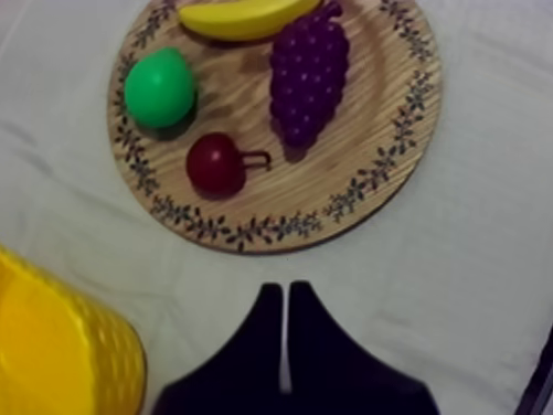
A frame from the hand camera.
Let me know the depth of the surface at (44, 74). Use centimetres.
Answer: That's 45.1 centimetres.
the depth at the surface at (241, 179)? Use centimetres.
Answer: The depth is 36.0 centimetres.
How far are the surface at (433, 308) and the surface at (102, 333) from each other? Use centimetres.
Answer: roughly 26.5 centimetres
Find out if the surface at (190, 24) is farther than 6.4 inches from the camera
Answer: yes
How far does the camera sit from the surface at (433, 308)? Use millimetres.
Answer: Estimated at 332 millimetres.
